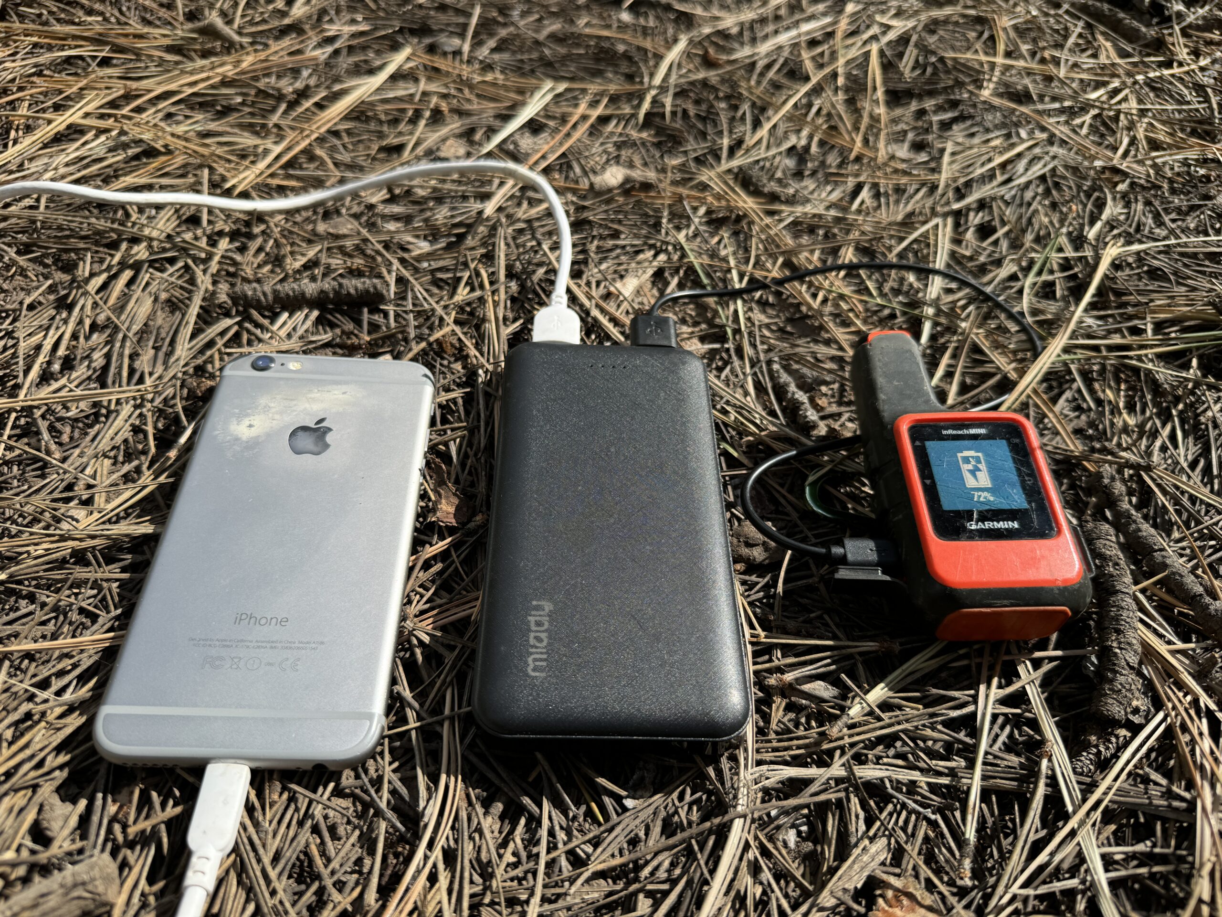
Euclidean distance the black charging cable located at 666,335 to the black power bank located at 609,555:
8.7 cm
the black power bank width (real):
6.3 cm
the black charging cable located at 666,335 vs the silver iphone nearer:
the silver iphone
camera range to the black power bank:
23.2 cm
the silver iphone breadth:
6.5 cm
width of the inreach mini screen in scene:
3.8 cm
